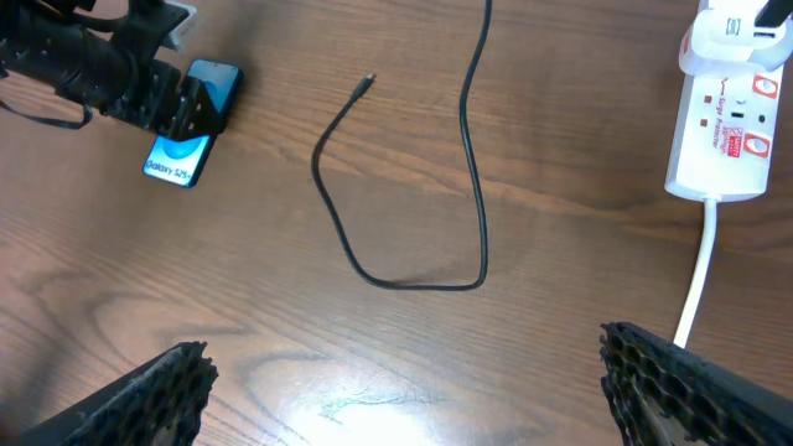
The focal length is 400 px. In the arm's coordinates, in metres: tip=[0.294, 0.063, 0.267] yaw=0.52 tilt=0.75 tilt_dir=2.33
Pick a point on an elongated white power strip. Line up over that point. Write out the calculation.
Elongated white power strip: at (726, 124)
Spot straight below the gripper: (459, 350)
Gap right in the picture ≈ 0.226 m
Gap up in the picture ≈ 0.179 m
Picture right, in the arm's axes = (cos(yaw), sin(yaw)) = (cos(0.52), sin(0.52)) = (0.868, 0.497)
Picture up, in the arm's axes = (-sin(yaw), cos(yaw)) = (-0.497, 0.868)
Move = gap right × picture right + gap up × picture up = 0.226 × (0.868, 0.497) + 0.179 × (-0.497, 0.868) = (0.107, 0.268) m
Goal = tip + move = (0.294, 0.063) + (0.107, 0.268) = (0.401, 0.331) m
Length of the move = √(0.107² + 0.268²) = 0.289 m
Lined up already (within 0.02 m)? 0.289 ≥ 0.02, so no
